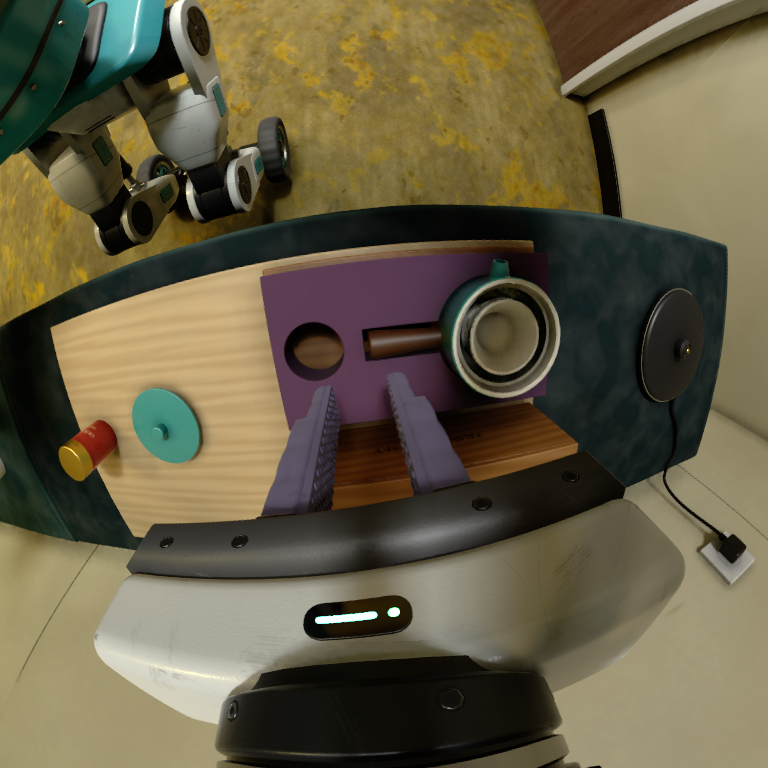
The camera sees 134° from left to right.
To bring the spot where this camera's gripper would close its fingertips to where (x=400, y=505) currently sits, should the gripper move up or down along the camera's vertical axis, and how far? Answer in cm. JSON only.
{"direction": "down", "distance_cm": 2.1}

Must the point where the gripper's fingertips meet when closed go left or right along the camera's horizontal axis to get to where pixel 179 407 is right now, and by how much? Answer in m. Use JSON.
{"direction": "left", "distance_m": 0.194}

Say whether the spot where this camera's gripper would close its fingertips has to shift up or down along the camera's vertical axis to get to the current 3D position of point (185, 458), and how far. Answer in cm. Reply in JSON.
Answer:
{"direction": "down", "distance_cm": 7.3}

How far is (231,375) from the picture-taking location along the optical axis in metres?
0.29

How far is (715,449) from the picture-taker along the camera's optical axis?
1.554ft

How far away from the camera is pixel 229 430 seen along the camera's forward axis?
31.1 centimetres

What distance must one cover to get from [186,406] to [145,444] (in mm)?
84

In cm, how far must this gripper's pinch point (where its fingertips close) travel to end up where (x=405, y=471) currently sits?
7.4

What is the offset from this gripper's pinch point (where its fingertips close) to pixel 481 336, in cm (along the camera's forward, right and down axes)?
(4.2, 9.1, -4.6)

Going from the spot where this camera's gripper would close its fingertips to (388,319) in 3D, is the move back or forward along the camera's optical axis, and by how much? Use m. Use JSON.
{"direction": "forward", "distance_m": 0.036}

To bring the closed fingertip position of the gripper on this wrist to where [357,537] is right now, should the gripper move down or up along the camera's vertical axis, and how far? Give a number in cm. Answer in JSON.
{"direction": "down", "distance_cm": 2.5}

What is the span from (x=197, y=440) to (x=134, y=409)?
8.4 centimetres

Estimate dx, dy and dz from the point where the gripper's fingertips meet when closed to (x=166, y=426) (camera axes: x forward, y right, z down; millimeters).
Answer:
(83, -215, 37)

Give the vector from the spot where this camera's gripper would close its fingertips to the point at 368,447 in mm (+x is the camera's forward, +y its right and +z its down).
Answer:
(75, 0, 47)

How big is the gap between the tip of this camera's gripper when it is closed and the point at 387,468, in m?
0.07

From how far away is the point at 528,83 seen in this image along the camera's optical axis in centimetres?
77.2

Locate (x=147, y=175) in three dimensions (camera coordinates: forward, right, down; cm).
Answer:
(62.6, -67.4, -59.4)

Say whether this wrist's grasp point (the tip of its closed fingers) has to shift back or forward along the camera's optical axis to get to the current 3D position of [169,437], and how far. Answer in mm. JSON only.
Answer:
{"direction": "forward", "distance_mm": 88}

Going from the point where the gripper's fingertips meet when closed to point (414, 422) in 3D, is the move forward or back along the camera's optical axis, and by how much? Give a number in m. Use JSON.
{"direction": "back", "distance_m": 0.072}

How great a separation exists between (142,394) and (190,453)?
83mm
